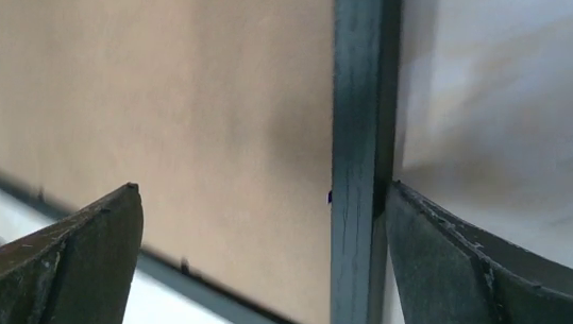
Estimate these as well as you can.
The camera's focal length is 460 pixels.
Point (454, 159): more than 30 cm from the lens or not?
Answer: No
Point (251, 106): more than 8 cm from the lens or not?
Answer: Yes
Point (76, 256): more than 4.8 cm from the lens or not?
Answer: Yes
Point (352, 31): more than 20 cm from the lens or not?
Answer: No
Point (222, 12): more than 20 cm from the lens or not?
Answer: No
